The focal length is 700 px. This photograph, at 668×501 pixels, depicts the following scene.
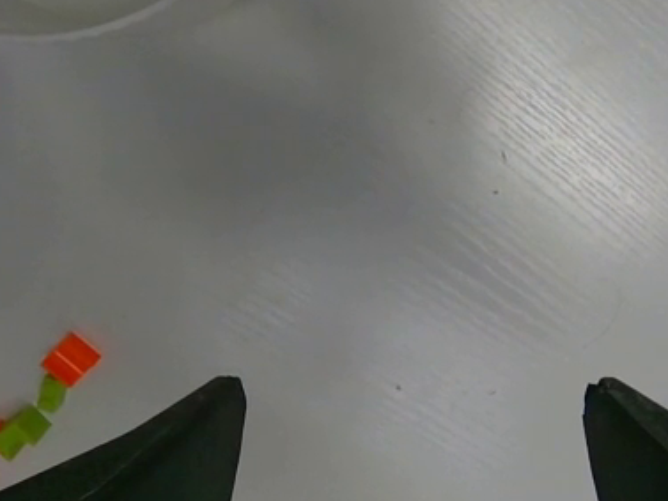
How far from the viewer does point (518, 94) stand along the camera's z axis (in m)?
0.255

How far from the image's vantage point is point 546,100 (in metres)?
0.255

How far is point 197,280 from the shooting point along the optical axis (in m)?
0.290

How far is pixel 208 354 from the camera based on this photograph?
0.986 ft

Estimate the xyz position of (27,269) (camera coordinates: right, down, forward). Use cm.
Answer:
(-12.1, 0.8, 29.5)

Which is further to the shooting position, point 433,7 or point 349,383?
point 349,383

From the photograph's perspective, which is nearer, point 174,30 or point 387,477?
point 174,30

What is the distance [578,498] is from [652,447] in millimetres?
235

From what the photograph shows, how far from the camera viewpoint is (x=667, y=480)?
0.094 m

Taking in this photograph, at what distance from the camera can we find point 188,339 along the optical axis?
0.980 ft

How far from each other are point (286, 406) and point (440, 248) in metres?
0.097

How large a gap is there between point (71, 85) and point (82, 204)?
44 millimetres

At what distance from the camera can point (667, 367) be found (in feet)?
0.933

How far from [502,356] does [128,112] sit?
17.6cm

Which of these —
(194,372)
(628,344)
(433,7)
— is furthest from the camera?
(194,372)

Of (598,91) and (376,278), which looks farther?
(376,278)

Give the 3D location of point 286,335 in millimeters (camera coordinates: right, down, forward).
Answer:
(-19, 36, 294)

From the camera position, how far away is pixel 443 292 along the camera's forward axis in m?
0.282

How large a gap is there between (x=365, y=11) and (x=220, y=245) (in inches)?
4.13

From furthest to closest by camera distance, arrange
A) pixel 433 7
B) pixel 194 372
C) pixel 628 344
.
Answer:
pixel 194 372 → pixel 628 344 → pixel 433 7

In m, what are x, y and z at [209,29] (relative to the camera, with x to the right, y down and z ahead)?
(-0.043, -0.078, 0.259)

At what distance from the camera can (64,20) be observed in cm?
25.4

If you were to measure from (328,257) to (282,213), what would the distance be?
2.5 centimetres
